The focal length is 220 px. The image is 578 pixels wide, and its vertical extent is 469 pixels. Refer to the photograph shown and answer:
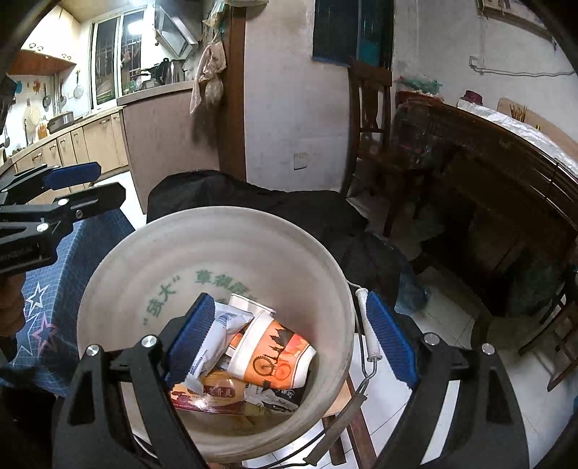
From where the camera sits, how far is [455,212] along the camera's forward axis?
3.505 feet

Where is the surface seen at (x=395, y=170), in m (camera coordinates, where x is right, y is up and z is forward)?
(0.517, 0.337, 0.982)

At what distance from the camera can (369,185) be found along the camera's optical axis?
1.48 m

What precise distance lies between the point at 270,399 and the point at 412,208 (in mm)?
1480

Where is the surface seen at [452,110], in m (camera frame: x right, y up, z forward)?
(0.322, 0.255, 0.299)

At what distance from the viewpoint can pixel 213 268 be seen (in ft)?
0.97

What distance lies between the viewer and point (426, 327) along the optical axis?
0.71m

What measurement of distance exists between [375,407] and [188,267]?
2.149 ft

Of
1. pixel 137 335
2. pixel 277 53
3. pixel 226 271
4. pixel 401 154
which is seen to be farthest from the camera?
pixel 401 154

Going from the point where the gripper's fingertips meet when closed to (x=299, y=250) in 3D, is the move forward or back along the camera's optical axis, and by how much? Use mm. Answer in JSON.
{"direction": "forward", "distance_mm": 93}

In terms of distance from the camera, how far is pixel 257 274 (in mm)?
290

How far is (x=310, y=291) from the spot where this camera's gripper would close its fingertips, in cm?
9.8

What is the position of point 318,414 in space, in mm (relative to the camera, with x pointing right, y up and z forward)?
(15, -103, 97)

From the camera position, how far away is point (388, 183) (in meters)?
1.51

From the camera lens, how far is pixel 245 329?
25.5cm

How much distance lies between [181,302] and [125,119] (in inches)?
41.85

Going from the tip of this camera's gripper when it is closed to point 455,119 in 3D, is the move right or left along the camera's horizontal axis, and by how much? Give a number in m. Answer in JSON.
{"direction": "right", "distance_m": 0.326}

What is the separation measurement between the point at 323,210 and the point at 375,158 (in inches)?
17.60

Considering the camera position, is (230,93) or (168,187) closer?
(230,93)

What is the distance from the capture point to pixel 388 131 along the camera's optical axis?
1252 mm

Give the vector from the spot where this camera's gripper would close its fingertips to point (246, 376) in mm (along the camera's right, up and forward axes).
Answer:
(-50, -112, 70)

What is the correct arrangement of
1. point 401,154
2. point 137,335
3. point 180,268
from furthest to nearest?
point 401,154 > point 180,268 > point 137,335

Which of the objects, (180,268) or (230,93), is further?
(230,93)

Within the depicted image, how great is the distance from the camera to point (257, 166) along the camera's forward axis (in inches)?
40.59

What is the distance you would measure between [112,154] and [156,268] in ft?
8.69

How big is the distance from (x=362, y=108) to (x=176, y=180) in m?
1.10

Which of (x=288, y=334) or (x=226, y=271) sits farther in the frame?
(x=226, y=271)
